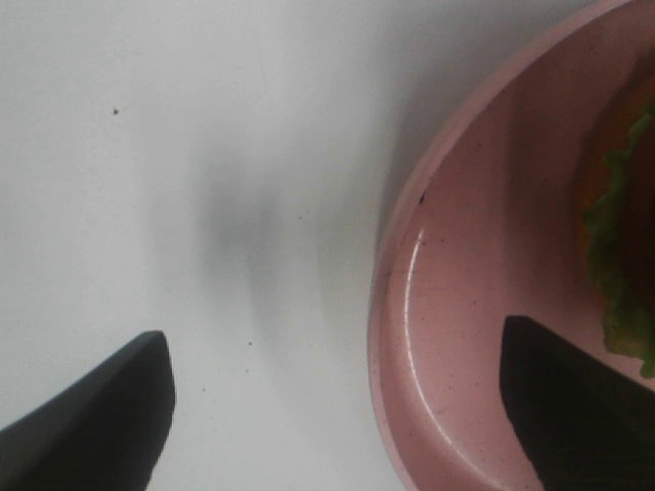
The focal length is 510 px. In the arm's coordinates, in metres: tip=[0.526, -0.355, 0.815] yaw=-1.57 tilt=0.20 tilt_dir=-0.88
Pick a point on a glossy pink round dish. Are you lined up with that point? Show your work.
Glossy pink round dish: at (481, 226)
Spot straight below the gripper: (298, 279)
Gap right in the picture ≈ 0.058 m
Gap up in the picture ≈ 0.020 m
Picture right, in the arm's axes = (cos(yaw), sin(yaw)) = (cos(-1.57), sin(-1.57)) = (0.001, -1.000)
Picture up, in the arm's axes = (-sin(yaw), cos(yaw)) = (1.000, 0.001)
Move = gap right * picture right + gap up * picture up = 0.058 * (0.001, -1.000) + 0.020 * (1.000, 0.001) = (0.020, -0.058) m
Goal = tip + move = (0.526, -0.355) + (0.020, -0.058) = (0.546, -0.413) m
Length of the move = sqrt(0.020^2 + (-0.058)^2) = 0.061 m
Lined up (within 0.02 m)? 0.061 >= 0.02, so no
